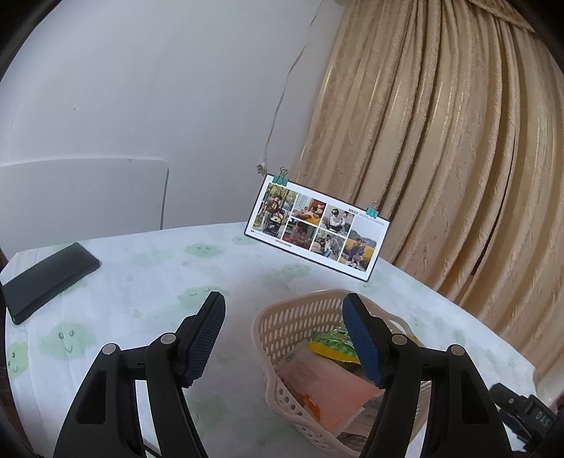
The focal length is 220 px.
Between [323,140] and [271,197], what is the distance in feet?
2.56

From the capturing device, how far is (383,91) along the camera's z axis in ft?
2.49

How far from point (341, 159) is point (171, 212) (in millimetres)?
845

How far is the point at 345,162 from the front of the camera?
1004 mm

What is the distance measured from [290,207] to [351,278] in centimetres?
20.0

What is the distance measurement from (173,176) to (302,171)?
0.70m

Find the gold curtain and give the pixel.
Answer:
[458, 140]

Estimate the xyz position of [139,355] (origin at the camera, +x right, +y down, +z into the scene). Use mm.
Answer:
(-57, 46, 62)

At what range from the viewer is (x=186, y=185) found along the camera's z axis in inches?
31.66

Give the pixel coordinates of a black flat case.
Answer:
(46, 278)

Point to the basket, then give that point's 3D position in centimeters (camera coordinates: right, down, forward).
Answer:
(282,327), at (0.0, 8.4, 19.2)

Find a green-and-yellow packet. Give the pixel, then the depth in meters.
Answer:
[333,346], 0.167 meters

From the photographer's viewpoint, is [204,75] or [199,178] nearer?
[204,75]

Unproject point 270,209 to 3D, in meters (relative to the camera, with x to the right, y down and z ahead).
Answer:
(-0.026, -0.062, 0.461)

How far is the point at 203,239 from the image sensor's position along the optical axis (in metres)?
0.39

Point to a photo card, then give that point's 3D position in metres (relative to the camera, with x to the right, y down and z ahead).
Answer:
(317, 227), at (0.073, -0.023, 0.452)

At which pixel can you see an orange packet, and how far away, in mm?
(324, 391), 124 mm

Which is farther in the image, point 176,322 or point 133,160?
point 133,160

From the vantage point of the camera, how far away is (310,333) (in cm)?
22.3

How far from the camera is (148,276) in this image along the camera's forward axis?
9.72 inches

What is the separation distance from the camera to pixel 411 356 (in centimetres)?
6.0

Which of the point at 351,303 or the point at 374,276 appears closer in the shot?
the point at 351,303

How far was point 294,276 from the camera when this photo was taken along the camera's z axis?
0.38 m
